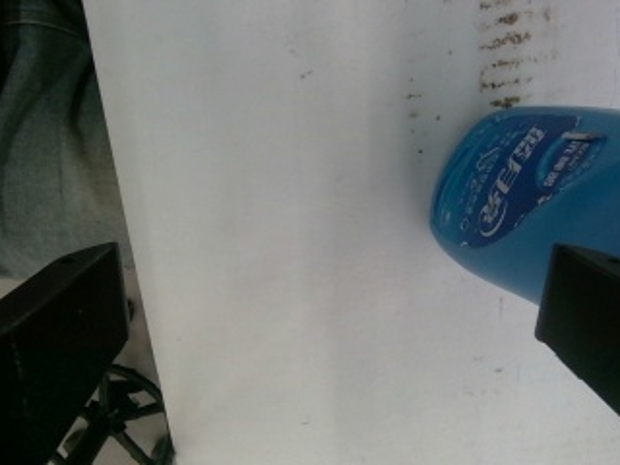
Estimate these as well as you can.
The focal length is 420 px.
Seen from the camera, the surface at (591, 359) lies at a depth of 8.5 cm.
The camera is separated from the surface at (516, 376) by 30.3 cm.
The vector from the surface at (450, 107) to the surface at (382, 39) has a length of 5.7 cm.
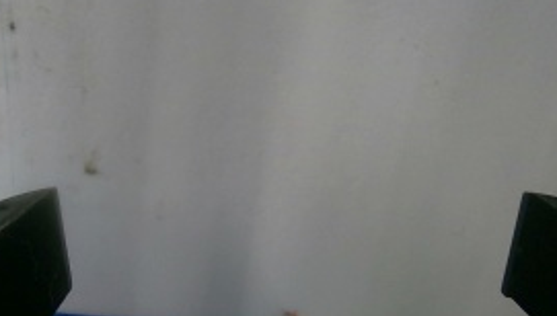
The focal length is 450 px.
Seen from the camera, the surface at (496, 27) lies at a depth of 22.7 cm.
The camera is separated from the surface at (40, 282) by 8.0 cm.
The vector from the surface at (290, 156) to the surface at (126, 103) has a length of 8.6 cm.
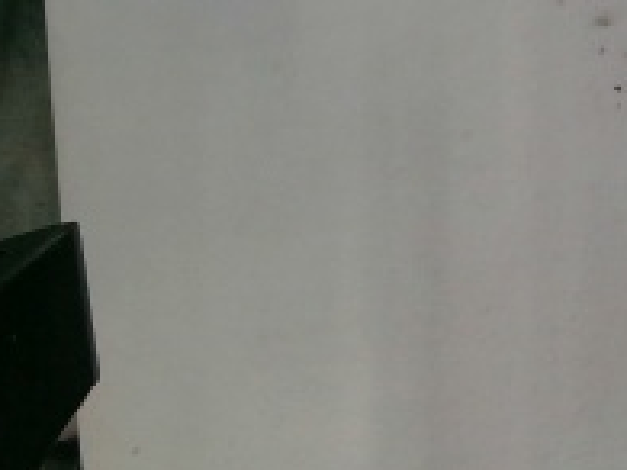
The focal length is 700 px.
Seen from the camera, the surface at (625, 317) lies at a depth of 22.5 cm.
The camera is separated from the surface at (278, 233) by 23.8 cm.
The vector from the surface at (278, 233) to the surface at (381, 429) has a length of 7.5 cm.
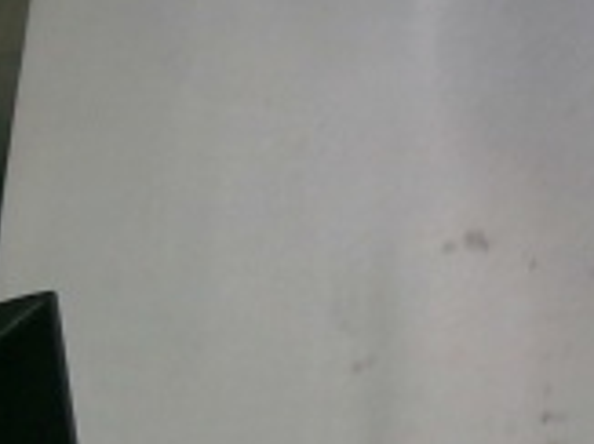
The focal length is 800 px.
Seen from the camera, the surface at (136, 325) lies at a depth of 26.7 cm.
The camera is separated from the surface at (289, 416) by 25.4 cm.
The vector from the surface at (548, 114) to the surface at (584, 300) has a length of 7.2 cm.
